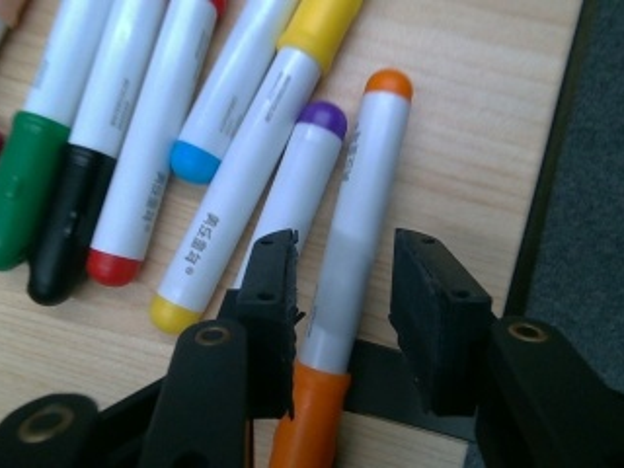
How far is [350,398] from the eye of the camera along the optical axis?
0.424ft

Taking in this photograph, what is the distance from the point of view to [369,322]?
13.3 centimetres

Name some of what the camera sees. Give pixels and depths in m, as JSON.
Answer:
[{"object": "orange pen", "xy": [353, 254], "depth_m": 0.124}, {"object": "purple pen", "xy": [301, 184], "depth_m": 0.125}]

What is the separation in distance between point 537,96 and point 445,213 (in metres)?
0.049

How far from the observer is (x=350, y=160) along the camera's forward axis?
0.127 m

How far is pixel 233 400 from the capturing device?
0.177ft

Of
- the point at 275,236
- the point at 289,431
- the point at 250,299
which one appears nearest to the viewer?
the point at 250,299

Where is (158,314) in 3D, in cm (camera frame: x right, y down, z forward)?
(-4.4, 2.4, 12.2)

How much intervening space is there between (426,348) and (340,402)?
0.055 metres

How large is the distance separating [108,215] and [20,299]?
45 millimetres

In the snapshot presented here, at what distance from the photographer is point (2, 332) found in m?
0.134

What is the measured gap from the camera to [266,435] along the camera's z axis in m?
0.130

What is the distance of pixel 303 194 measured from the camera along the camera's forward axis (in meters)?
0.125

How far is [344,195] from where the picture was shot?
0.126m

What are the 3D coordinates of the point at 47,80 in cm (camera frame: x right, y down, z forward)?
(-8.0, -4.7, 12.7)

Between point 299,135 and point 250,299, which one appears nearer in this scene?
point 250,299

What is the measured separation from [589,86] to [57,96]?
3.023 feet

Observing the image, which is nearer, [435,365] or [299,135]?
[435,365]
